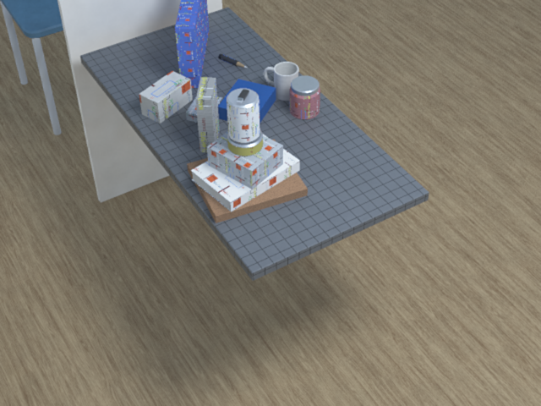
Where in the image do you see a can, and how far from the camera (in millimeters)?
(243,117), 2034 millimeters

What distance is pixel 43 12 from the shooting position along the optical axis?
3163mm

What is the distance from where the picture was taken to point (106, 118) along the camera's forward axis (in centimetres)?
290.9

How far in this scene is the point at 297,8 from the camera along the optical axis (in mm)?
4016

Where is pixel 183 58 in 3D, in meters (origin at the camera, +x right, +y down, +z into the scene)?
(-0.240, -0.395, 2.439)

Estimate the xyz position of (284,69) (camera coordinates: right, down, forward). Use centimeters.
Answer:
(3.9, -36.8, 246.5)

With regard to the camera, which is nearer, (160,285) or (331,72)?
(160,285)

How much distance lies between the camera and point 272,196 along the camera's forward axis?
2145 mm

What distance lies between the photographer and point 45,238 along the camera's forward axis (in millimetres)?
2997

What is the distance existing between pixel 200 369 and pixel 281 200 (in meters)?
0.703

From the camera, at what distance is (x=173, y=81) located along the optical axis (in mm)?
2412

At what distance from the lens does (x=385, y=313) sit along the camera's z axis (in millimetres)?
2741

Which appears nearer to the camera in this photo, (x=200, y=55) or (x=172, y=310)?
(x=200, y=55)

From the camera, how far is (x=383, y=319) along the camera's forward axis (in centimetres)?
272.5

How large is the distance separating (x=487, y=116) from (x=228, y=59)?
1286mm

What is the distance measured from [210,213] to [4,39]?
2138mm

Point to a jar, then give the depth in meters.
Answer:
[304,97], 2.341 meters

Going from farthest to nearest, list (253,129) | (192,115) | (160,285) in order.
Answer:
(160,285) > (192,115) > (253,129)

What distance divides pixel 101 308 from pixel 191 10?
0.970m
